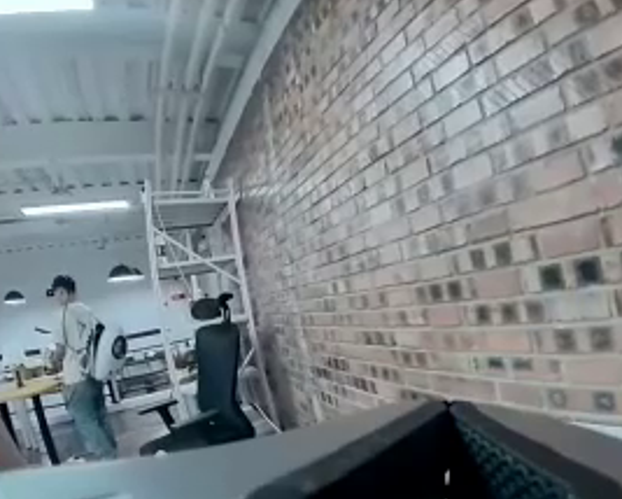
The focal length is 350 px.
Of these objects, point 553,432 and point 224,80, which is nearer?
point 553,432

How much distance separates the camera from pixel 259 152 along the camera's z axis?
2063 mm

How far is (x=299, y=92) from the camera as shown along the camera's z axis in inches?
58.06

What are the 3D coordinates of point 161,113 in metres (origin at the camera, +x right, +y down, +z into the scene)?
(-1.147, -0.969, 2.634)

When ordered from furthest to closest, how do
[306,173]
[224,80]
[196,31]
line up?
[224,80] > [196,31] > [306,173]

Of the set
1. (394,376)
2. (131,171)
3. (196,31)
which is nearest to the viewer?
(394,376)

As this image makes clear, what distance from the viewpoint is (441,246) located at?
0.777m

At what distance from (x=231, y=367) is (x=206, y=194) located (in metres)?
1.291

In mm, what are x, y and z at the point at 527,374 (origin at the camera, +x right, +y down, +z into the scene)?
(411, 261, 587)

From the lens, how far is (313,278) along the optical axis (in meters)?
1.519

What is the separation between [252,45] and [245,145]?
2.082ft

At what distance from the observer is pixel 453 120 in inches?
27.32

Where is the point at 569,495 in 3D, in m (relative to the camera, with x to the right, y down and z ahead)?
(0.045, 0.050, 0.047)

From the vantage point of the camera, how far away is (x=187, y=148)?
3262 millimetres

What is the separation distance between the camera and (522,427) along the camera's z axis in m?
0.077

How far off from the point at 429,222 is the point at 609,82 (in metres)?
0.506

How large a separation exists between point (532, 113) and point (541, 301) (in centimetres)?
35.5

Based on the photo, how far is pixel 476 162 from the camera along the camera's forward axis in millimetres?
647

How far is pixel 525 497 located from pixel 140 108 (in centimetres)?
386.0

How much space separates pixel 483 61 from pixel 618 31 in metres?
0.286

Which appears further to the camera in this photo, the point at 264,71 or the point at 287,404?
the point at 287,404

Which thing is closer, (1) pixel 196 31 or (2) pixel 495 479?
(2) pixel 495 479

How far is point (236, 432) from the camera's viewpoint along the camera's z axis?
5.947 ft
